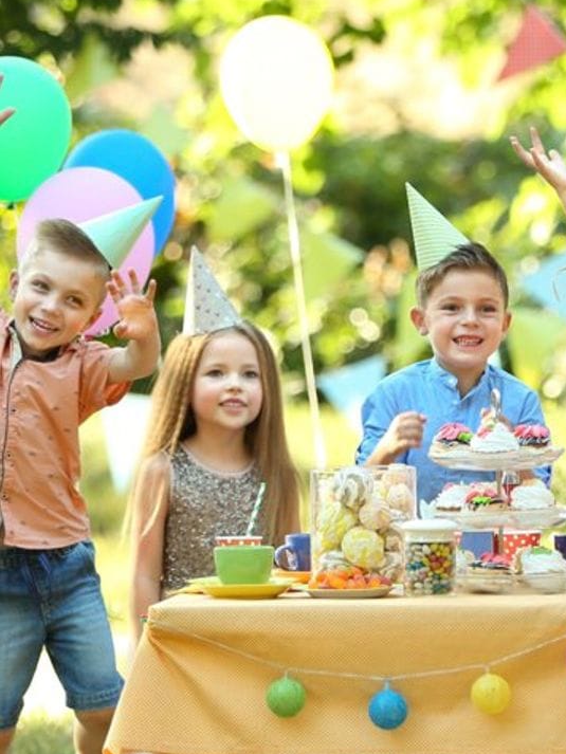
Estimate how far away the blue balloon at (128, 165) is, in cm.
867.0
